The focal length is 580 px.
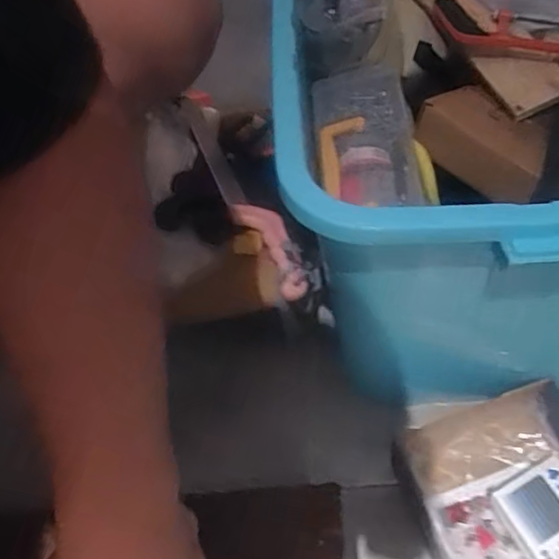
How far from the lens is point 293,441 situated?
66.5cm

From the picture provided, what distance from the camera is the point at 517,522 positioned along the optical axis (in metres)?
0.563

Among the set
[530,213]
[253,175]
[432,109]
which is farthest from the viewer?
[253,175]

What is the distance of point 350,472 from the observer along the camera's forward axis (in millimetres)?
646

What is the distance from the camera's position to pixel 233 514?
1.523 feet

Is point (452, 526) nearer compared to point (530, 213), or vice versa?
point (530, 213)

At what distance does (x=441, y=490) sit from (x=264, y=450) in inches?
7.72

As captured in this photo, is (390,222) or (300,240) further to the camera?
(300,240)

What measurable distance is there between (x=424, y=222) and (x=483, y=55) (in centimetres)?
32.5

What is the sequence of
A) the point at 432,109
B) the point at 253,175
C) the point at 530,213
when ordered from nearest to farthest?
the point at 530,213
the point at 432,109
the point at 253,175

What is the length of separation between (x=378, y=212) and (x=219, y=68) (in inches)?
34.51

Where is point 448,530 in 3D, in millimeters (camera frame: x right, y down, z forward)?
(172, 252, 589)

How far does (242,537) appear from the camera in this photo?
455mm

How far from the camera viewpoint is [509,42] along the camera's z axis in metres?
0.568

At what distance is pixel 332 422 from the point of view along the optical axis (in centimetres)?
67.0

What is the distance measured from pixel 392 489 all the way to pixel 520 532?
135 millimetres

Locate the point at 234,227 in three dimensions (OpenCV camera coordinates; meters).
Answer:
(-0.052, -0.064, 0.702)

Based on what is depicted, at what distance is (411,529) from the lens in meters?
0.604

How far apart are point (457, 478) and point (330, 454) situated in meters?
0.140

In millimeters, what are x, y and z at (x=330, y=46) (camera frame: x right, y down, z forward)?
(54, -248, 597)

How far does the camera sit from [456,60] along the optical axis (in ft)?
2.087

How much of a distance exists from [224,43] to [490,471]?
937 mm

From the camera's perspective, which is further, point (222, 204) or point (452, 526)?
point (222, 204)
